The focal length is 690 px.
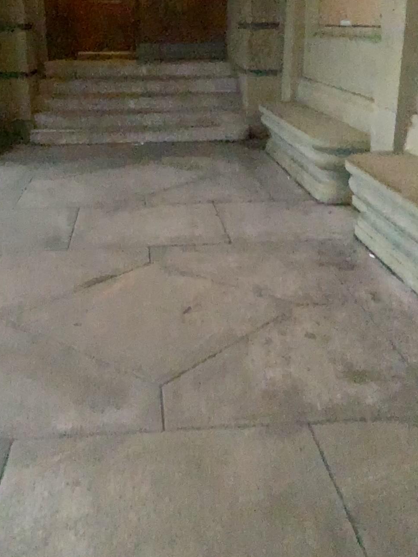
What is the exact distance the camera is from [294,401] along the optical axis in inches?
98.3

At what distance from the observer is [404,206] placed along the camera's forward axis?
332cm

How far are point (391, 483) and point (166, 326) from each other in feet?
4.19

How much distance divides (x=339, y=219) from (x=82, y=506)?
3.01 m

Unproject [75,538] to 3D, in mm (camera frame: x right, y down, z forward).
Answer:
(-350, 679, 1867)

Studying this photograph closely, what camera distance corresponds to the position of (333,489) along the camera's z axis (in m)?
2.06

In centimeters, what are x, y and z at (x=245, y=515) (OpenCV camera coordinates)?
(10, 64, 195)

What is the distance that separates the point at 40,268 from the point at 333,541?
7.71 feet

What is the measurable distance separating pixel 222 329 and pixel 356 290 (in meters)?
0.77

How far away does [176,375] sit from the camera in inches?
105

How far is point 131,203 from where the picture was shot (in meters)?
4.84

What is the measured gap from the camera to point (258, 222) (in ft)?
14.6

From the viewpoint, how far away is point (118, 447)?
7.38 ft

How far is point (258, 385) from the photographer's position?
2600mm

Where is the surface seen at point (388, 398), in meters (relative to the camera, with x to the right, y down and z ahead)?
(0.63, 0.42, 2.52)

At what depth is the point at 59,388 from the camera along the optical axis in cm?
258
